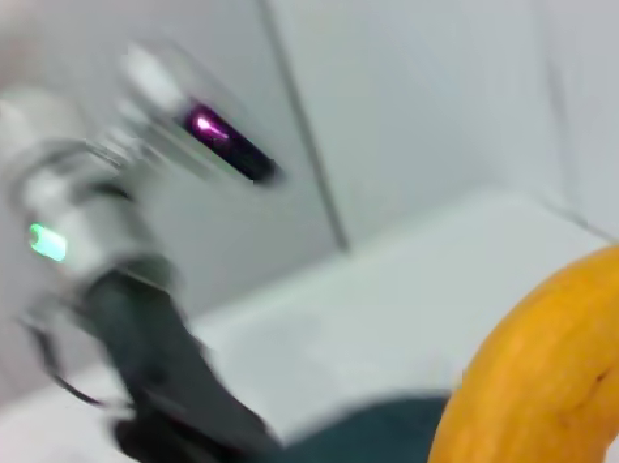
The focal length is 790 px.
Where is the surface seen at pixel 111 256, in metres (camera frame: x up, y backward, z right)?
(-0.011, -0.357, -0.089)

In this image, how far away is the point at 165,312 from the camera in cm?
35.8

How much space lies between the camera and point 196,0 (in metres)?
1.393

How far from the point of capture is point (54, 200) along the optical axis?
0.376 meters

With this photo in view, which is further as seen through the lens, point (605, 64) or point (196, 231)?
point (196, 231)

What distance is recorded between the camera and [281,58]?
1.466 metres

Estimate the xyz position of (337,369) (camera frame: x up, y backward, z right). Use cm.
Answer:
(-11.9, -67.5, 2.4)

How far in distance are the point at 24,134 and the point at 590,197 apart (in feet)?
1.642

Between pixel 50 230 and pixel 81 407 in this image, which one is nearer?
pixel 50 230

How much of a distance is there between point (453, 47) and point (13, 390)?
1259 millimetres

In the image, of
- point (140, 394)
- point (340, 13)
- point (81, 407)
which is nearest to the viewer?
point (140, 394)

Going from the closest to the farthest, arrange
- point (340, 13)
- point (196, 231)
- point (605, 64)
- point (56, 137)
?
point (56, 137) → point (605, 64) → point (340, 13) → point (196, 231)

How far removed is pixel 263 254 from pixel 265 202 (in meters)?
0.119

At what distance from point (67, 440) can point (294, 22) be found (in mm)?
784

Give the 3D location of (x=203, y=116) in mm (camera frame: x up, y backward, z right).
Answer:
(52, -358, -48)

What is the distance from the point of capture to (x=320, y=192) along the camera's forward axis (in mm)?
1580

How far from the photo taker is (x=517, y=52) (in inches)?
27.85

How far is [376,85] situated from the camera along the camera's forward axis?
1.037m

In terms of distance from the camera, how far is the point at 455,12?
2.533ft

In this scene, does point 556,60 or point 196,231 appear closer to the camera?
point 556,60

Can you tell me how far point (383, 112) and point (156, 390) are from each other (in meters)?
0.790

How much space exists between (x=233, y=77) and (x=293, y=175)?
22.9cm

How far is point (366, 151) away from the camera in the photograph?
1215 mm
